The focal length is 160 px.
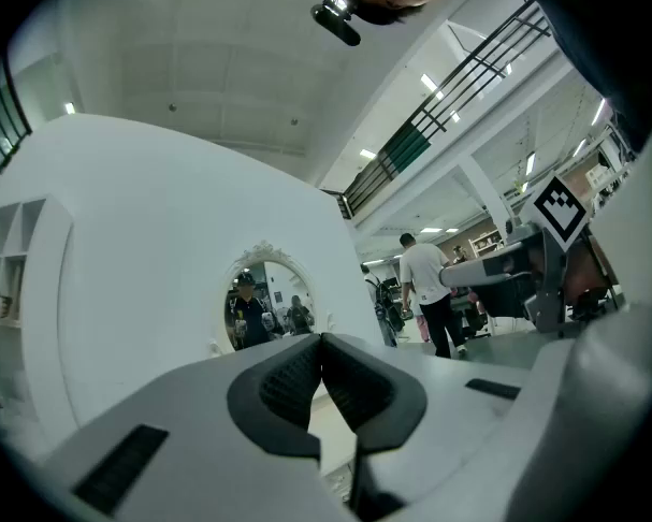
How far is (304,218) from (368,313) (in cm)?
87.3

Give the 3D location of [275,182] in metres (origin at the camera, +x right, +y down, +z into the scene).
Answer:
(-0.426, -0.670, 1.245)

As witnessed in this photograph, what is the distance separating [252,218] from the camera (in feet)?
3.266

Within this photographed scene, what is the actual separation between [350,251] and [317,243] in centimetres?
31.6

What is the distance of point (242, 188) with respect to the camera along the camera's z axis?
1045 millimetres

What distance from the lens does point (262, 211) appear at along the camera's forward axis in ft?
3.469

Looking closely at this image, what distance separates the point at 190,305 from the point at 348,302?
0.941 metres

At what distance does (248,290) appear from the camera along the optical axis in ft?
2.744

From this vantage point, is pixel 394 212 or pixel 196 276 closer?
pixel 196 276

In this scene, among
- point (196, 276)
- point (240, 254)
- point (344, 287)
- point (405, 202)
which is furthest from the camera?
point (405, 202)

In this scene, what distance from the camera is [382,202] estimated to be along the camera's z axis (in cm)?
339.4

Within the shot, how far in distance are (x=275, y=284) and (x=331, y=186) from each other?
4.086 meters

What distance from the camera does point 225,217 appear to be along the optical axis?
2.942ft

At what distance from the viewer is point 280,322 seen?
0.872 meters

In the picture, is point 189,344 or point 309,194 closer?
point 189,344

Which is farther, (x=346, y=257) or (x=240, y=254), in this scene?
(x=346, y=257)

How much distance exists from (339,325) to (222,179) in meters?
1.323

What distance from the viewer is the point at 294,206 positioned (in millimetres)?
1232

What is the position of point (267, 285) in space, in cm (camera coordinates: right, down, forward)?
(-33.5, 14.2, 90.1)

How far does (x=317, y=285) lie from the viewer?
1034 millimetres

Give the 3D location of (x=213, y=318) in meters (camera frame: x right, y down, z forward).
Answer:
(-0.523, 0.275, 0.643)

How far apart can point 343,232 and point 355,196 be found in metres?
3.238

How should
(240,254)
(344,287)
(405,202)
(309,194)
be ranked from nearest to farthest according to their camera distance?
(240,254), (344,287), (309,194), (405,202)
